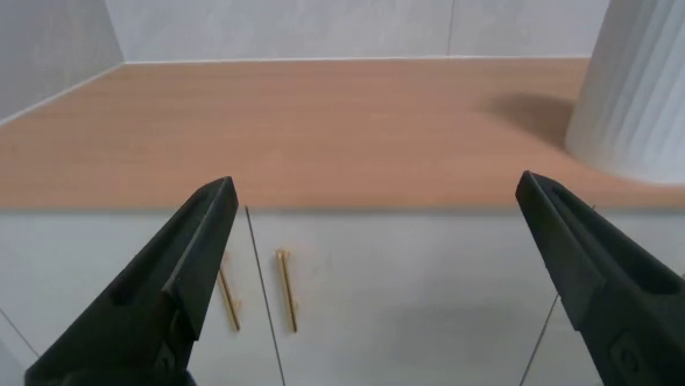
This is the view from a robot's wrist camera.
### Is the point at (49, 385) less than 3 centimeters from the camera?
No.

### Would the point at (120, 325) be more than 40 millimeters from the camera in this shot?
Yes.

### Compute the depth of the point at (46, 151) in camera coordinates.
50.9 centimeters.

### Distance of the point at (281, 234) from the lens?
44.0 centimeters.

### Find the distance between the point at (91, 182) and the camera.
43.3 centimeters.

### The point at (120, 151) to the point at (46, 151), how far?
10.6 centimeters.

